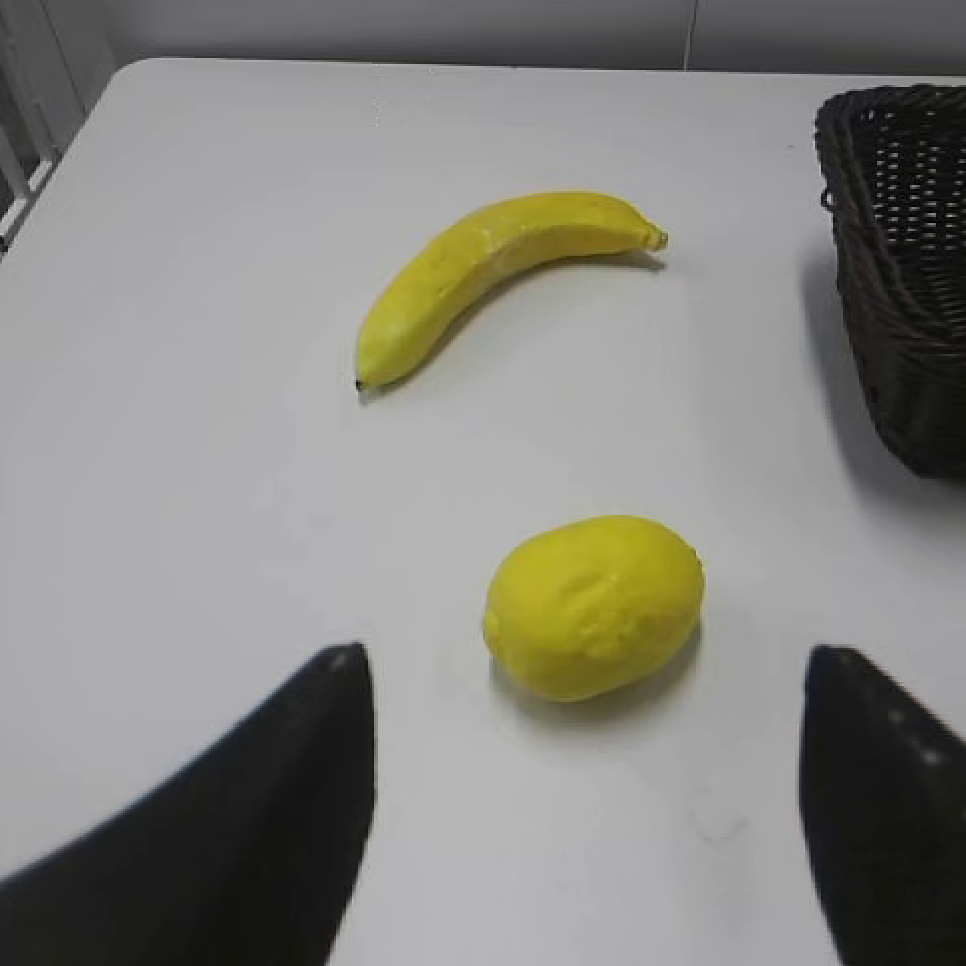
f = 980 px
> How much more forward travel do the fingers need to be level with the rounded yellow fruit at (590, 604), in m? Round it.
0.19 m
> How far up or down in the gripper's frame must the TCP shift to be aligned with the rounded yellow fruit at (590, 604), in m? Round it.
down 0.09 m
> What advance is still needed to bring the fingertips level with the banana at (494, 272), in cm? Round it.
40 cm
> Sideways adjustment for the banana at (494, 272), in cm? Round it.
left 4 cm
